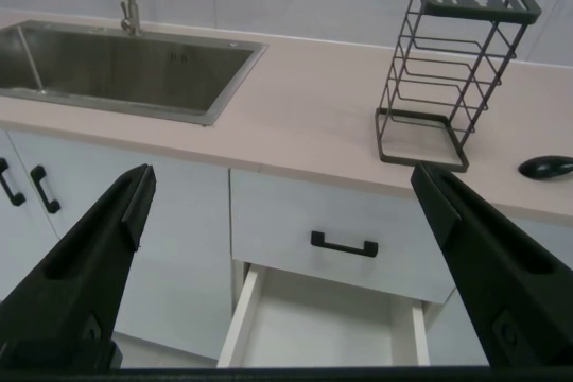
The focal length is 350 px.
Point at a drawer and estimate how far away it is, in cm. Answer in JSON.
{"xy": [310, 322], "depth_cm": 73.8}
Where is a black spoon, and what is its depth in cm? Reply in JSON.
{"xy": [543, 168], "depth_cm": 46.7}
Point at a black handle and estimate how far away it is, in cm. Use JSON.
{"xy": [369, 250], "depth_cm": 52.7}
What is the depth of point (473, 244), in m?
0.096
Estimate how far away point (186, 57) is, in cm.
86.6
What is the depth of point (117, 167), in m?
0.556
